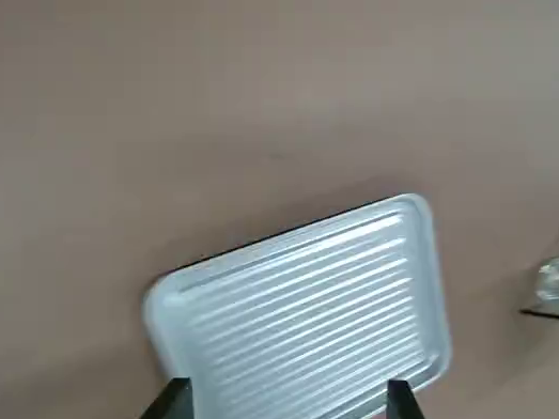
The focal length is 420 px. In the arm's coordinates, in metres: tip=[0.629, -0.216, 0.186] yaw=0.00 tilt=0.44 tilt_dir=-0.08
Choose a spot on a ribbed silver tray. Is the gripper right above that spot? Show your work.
Ribbed silver tray: at (289, 329)
Going straight down, the gripper lands at: (207, 291)
Offset right in the picture ≈ 0.070 m
Offset up in the picture ≈ -0.043 m
Picture right, in the arm's axes = (cos(yaw), sin(yaw)) = (cos(0.00), sin(0.00)) = (1.000, 0.000)
Picture up, in the arm's axes = (-sin(yaw), cos(yaw)) = (0.000, 1.000)
Move = offset right × picture right + offset up × picture up = 0.070 × (1.000, 0.000) + (-0.043) × (0.000, 1.000) = (0.070, -0.043) m
Target = tip + move = (0.629, -0.216) + (0.070, -0.043) = (0.699, -0.259) m
Distance to move = √(0.070² + (-0.043)²) = 0.082 m
Lined up (within 0.02 m)? 0.082 ≥ 0.02, so no
